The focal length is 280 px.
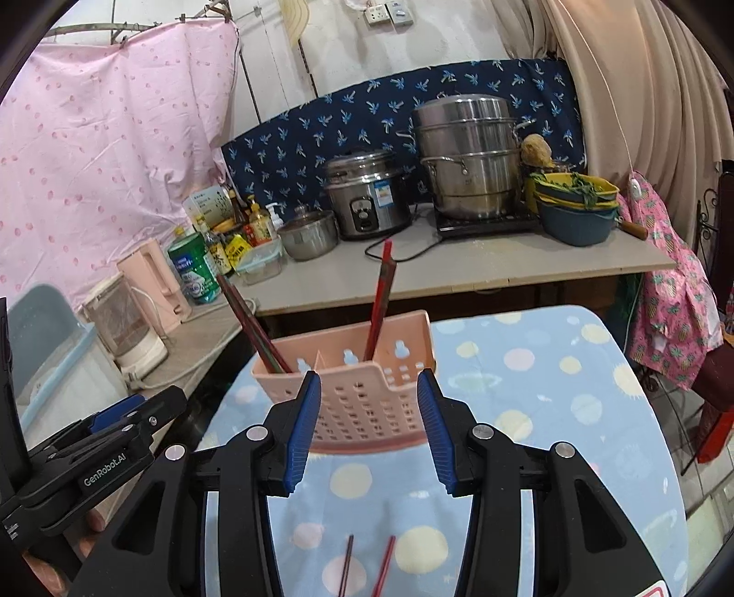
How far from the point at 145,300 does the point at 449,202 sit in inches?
32.31

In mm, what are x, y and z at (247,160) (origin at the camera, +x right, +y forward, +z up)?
(-519, 1022, 638)

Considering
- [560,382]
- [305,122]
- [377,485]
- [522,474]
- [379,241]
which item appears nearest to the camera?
[522,474]

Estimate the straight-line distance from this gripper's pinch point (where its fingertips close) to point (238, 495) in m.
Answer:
0.08

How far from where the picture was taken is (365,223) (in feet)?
2.64

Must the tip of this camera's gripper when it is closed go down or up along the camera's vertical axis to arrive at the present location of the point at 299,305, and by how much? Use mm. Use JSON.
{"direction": "up", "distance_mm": 43}

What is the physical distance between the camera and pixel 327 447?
1.074 feet

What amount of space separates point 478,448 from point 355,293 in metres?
0.54

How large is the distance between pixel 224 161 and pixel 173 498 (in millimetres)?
1344

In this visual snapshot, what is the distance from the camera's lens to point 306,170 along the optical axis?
3.375 feet

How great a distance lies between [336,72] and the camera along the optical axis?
0.84 m

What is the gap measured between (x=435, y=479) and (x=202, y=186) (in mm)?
1244

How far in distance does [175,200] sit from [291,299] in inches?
27.60

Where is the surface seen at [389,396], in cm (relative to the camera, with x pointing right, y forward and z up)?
(2.0, 26.7, -8.5)

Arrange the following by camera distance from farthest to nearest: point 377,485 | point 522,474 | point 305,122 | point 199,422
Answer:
point 305,122
point 199,422
point 377,485
point 522,474

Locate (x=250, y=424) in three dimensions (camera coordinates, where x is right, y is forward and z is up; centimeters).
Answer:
(-18.8, 39.9, -18.4)

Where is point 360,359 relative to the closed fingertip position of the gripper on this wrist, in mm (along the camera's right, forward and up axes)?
(-10, 193, -22)

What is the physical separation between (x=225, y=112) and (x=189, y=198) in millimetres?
453

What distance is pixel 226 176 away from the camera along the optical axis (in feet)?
3.51

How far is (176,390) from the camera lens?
5.87 inches

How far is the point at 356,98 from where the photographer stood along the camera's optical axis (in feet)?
2.67

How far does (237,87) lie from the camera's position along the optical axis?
0.90 metres

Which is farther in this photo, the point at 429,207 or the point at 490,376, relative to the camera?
the point at 429,207

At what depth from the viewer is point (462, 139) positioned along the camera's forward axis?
55.1 centimetres

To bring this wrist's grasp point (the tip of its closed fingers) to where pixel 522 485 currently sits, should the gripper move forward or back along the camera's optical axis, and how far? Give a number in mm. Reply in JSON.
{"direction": "back", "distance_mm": 67}

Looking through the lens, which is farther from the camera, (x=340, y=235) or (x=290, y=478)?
(x=340, y=235)

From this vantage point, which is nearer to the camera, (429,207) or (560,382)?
(560,382)
